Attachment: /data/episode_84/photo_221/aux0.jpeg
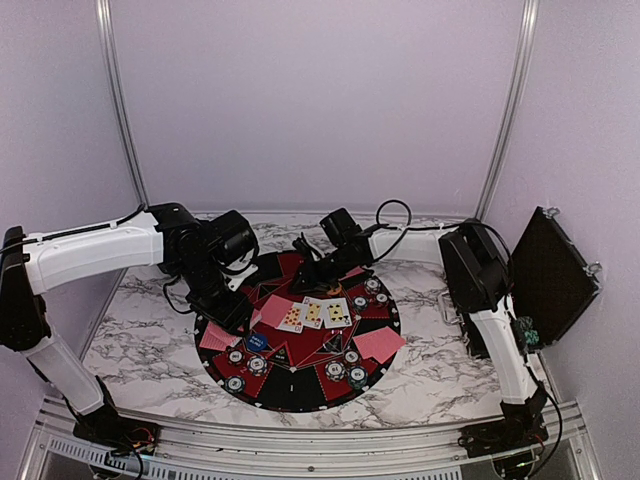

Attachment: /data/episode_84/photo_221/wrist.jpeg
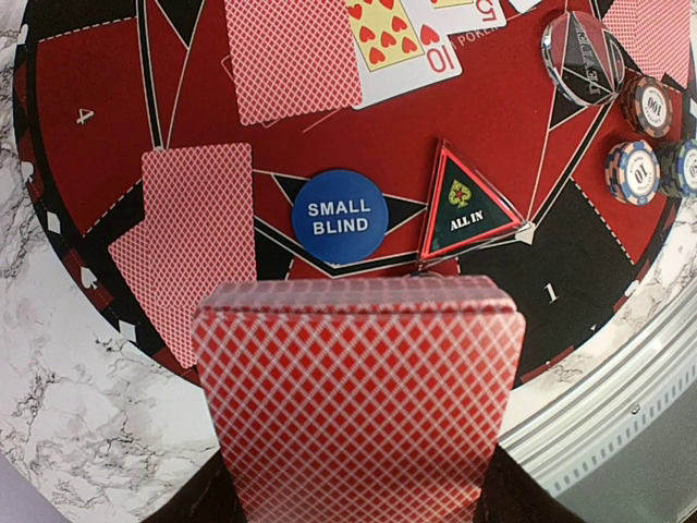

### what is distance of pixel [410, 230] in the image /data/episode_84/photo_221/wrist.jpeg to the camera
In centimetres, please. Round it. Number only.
19

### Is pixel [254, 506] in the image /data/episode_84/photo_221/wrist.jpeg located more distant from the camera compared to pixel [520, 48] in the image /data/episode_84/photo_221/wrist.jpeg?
No.

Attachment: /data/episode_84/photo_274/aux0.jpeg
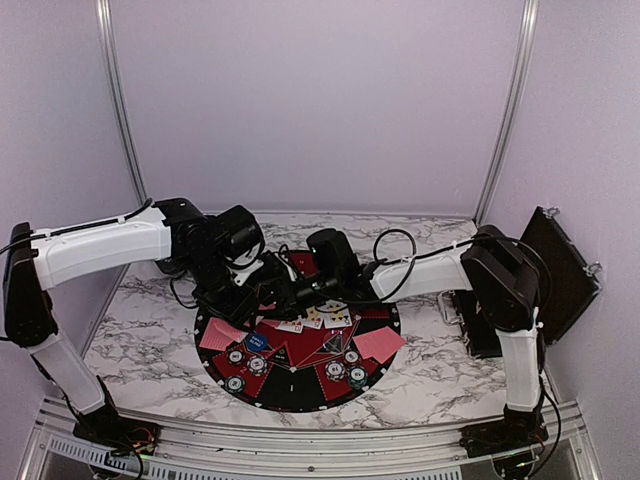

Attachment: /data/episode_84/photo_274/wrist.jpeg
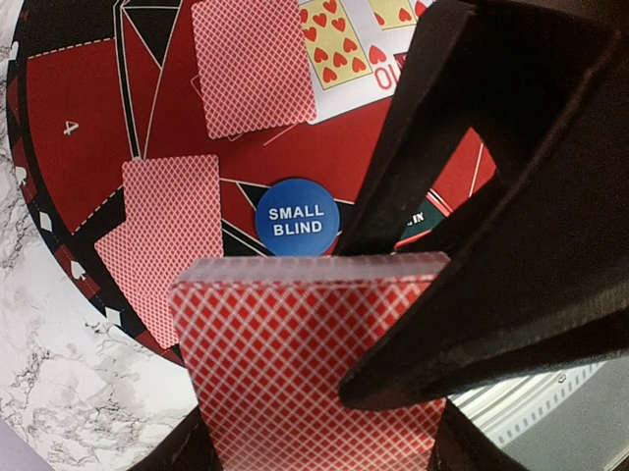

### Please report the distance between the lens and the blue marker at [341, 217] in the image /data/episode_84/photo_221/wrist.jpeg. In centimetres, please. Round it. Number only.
18

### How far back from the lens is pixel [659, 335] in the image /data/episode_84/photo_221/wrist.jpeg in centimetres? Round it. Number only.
23

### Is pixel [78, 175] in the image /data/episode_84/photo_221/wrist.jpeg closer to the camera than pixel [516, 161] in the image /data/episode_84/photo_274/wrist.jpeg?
No.

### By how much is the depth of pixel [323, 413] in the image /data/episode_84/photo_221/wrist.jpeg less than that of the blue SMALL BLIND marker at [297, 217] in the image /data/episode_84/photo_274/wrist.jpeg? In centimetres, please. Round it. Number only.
12

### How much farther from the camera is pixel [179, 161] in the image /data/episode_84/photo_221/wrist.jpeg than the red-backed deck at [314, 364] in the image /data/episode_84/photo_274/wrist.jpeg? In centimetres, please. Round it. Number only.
11

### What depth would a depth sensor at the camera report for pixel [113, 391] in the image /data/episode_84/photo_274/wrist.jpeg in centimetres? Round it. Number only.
22

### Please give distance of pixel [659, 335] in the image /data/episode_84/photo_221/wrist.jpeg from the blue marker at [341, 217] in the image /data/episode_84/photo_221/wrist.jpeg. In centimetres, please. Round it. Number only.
28

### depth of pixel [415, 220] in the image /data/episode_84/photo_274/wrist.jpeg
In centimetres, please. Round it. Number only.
20

